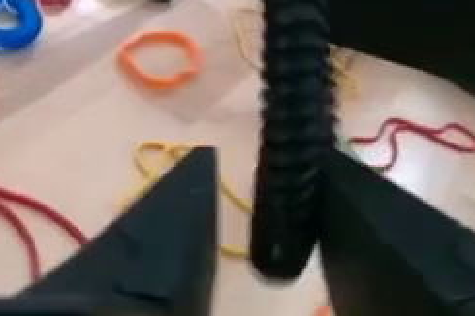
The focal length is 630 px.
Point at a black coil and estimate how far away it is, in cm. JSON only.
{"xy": [297, 74], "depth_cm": 9.2}
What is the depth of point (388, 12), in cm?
11.6
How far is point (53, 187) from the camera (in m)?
0.27
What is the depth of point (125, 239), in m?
0.07
